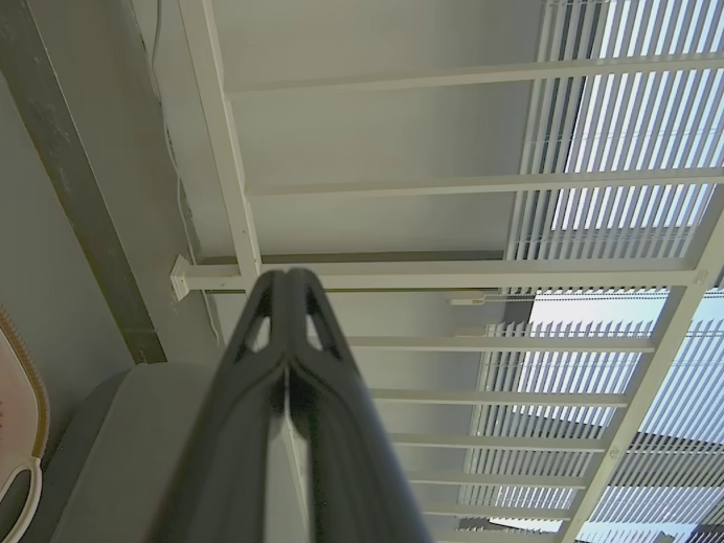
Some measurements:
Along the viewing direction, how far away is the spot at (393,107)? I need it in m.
The camera is 1.060 m from the spot at (393,107).
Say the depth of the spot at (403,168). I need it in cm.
115.5 cm.
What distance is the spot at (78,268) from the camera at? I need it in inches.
I'd say 31.0 in.
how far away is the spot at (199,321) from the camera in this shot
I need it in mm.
It's about 1194 mm away.
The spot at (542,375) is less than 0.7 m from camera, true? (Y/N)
N
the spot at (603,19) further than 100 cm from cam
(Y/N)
N
